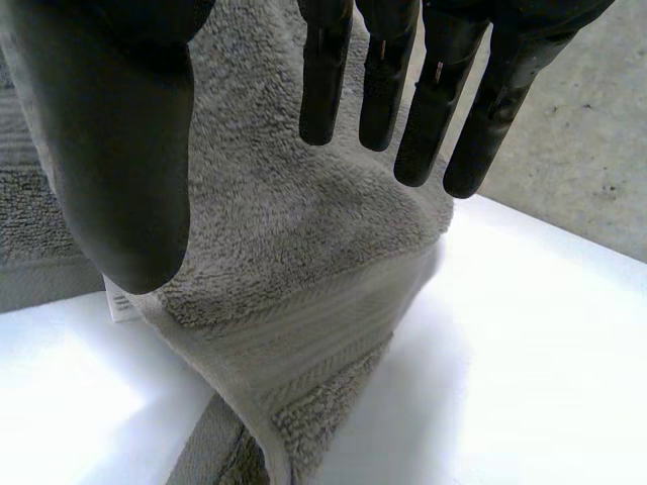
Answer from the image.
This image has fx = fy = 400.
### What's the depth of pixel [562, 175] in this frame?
It's roughly 57.2 cm from the lens.

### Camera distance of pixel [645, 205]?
Estimated at 52.4 cm.

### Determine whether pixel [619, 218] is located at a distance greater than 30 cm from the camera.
Yes

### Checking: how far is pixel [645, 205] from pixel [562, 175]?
~10.6 cm

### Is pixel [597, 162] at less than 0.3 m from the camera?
No

